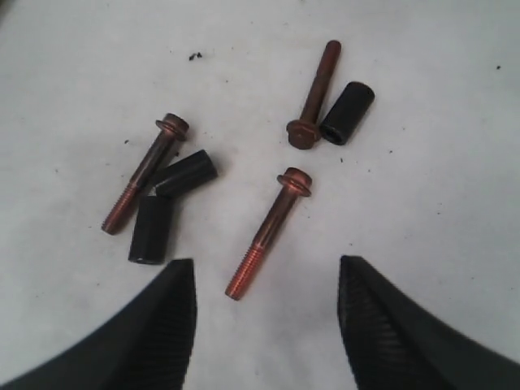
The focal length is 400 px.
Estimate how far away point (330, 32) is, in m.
0.260
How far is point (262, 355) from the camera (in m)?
0.199
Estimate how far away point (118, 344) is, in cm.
7.4
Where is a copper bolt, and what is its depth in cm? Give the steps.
Position in the image: (295, 180)
Edges: (244, 294), (300, 170)
Apparent size = √((300 − 244)² + (294 − 170)²) = 136 px
Actual size ≈ 7.1 cm
Distance from the camera = focal length × actual size ÷ apparent size = 400 × 7.1 ÷ 136 = 20.9 cm
